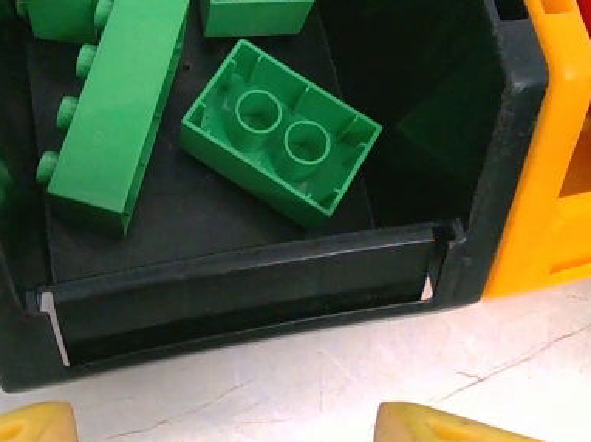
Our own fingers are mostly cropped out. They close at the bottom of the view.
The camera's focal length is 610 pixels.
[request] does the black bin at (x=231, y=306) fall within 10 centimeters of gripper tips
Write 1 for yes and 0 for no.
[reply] 1
